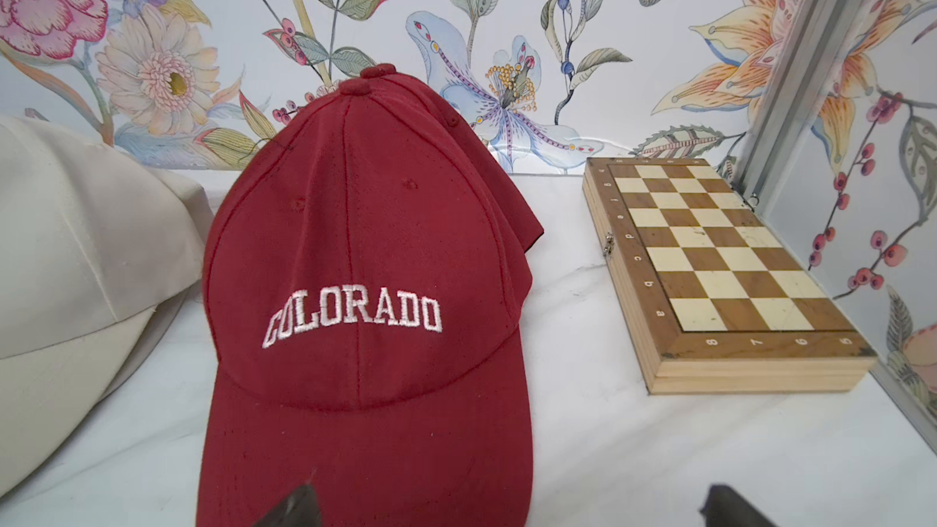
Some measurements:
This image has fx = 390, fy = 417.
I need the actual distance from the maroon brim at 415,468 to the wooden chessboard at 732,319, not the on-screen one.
19.2 cm

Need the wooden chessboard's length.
22.9 cm

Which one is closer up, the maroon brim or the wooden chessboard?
The maroon brim

